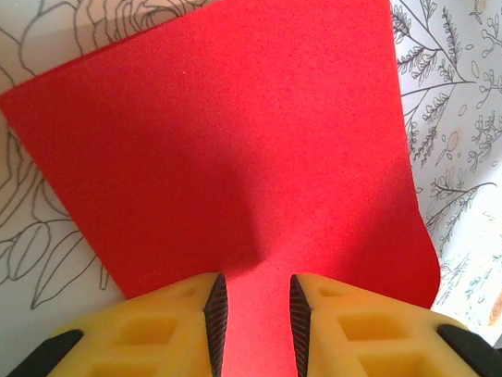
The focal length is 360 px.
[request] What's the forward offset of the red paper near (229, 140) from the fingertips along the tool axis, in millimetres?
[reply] Approx. 7 mm.
